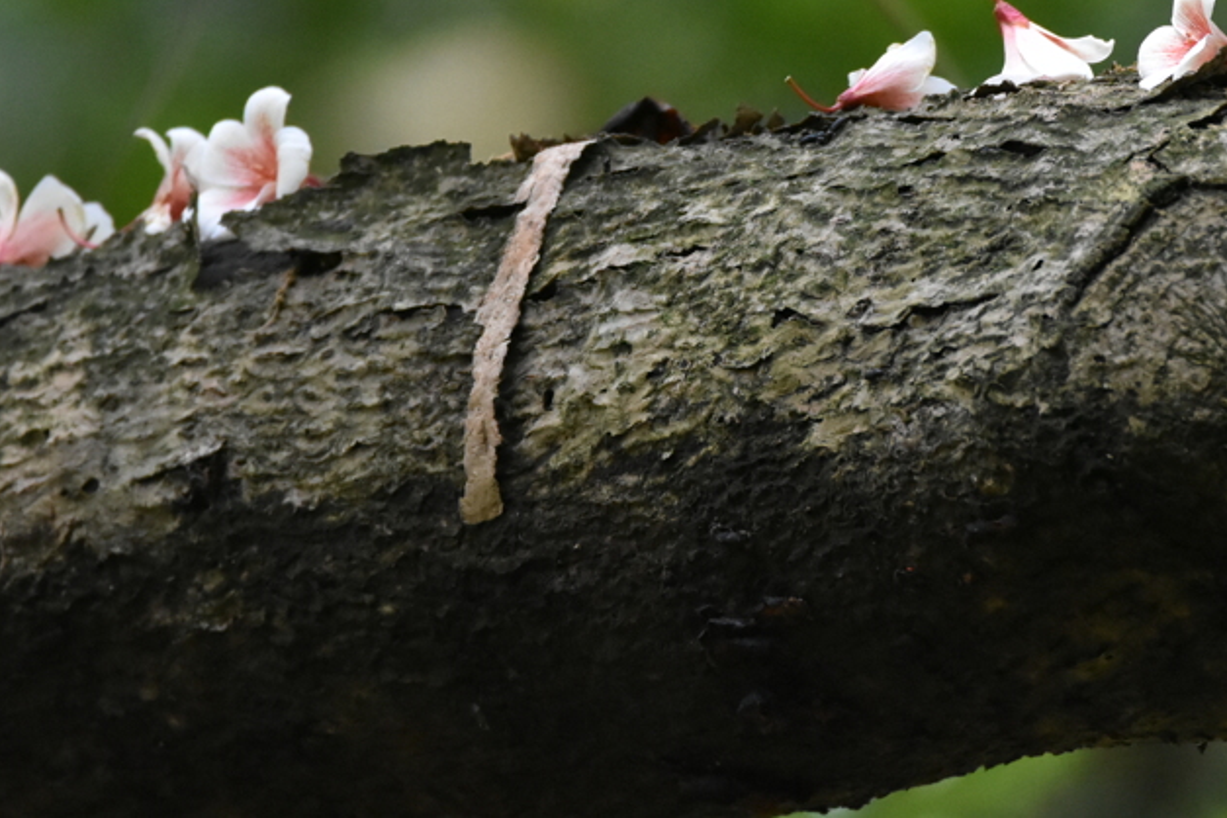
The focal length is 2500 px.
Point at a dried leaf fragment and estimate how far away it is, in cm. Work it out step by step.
Position in the image: (503, 325)
Endpoints: (466, 521), (550, 145)
Span in the image = √((550 − 466)² + (521 − 145)²) = 385 px
True span ≈ 8.0 cm
Depth = focal length × true span / span in the image = 2500 × 8.0 / 385 = 51.9 cm
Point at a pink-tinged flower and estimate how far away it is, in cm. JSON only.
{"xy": [32, 224], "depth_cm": 63.9}
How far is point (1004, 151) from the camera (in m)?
0.51
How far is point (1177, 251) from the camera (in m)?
0.47
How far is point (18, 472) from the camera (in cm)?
53.2
